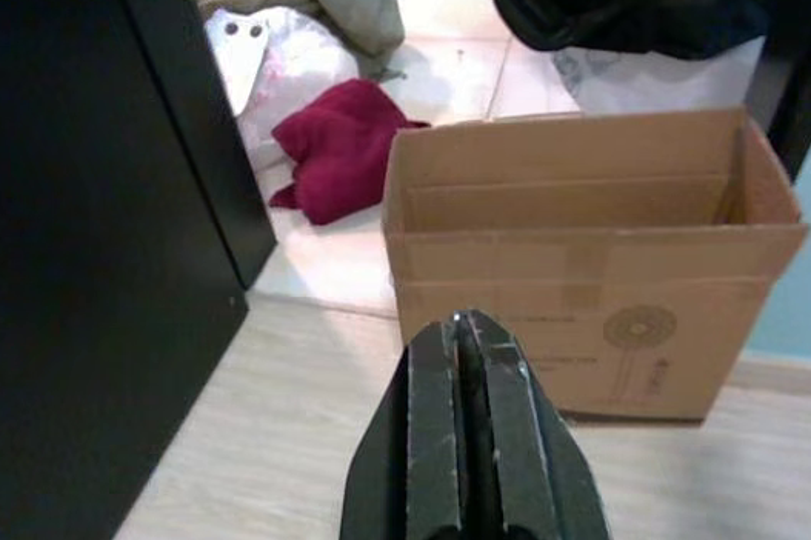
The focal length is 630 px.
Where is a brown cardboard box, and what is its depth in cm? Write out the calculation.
Position in the image: (608, 279)
Edge pixels: (394, 278), (790, 261)
Size in the image = sqrt((790 - 394)^2 + (278 - 261)^2) = 396 px
Real size: about 39.6 cm
Depth = focal length * real size / size in the image = 630 * 39.6 / 396 = 63.0 cm
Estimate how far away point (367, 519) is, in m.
0.069
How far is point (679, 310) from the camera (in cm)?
68.6
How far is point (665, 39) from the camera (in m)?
0.839
